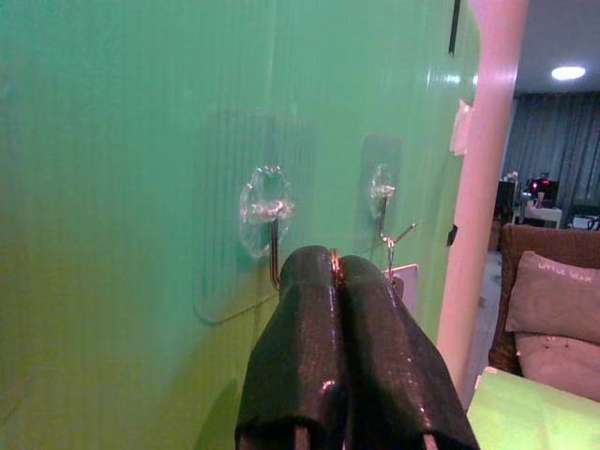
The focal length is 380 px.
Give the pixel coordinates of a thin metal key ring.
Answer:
(335, 260)

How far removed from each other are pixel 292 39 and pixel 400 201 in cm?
13.5

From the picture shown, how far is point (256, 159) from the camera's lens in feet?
0.39

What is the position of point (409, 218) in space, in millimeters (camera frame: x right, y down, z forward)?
(71, -3, 254)

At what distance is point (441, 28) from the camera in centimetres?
26.0

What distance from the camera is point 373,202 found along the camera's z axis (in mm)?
198

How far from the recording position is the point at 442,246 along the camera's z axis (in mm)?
365

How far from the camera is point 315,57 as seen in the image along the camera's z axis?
0.443 feet

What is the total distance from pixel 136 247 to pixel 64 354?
0.03 meters

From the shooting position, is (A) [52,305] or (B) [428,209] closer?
(A) [52,305]

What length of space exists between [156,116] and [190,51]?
0.062 ft

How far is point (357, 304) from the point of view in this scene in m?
0.07

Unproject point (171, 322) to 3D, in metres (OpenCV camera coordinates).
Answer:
(-0.034, 0.026, 0.099)

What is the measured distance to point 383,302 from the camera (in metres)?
0.07

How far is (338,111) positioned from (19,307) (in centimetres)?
12.4

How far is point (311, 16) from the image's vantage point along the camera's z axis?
13.0cm

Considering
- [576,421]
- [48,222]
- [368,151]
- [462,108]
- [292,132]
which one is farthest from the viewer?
[576,421]

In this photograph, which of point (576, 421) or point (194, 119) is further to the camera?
point (576, 421)
